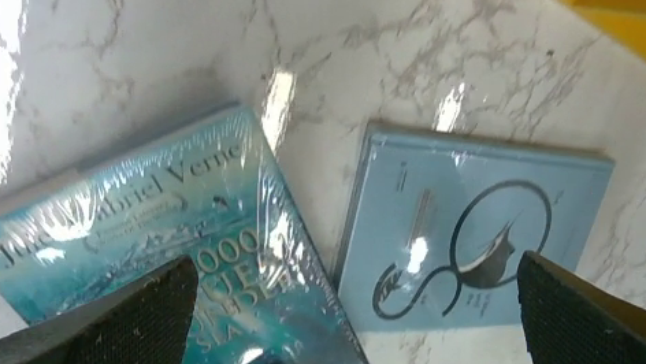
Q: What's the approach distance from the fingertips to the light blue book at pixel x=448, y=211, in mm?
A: About 147 millimetres.
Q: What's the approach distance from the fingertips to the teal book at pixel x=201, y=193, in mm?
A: About 95 millimetres.
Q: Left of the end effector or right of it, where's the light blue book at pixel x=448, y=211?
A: Going by the photo, right.
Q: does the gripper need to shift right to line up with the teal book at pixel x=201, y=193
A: nope
